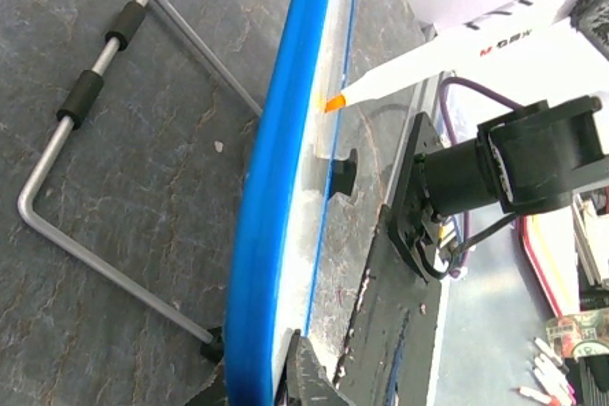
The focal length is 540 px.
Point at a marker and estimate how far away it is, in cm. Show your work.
Pixel: (532, 13)
Endpoints: (489, 12), (506, 46)
Apparent span = √((506 - 489)² + (46 - 12)²) = 38 px
Actual span ≈ 1.1 cm
Depth = focal length × actual span / apparent span = 540 × 1.1 / 38 = 15.6 cm
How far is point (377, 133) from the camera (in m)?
0.478
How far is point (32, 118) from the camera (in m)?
0.206
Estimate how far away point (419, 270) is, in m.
0.465
